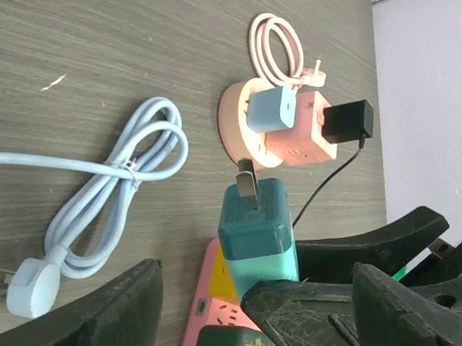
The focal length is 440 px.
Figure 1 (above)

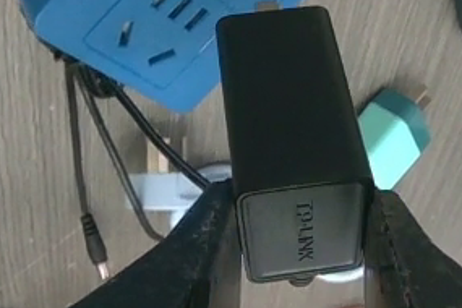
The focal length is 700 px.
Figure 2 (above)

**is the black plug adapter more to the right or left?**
right

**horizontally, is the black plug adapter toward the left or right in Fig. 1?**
right

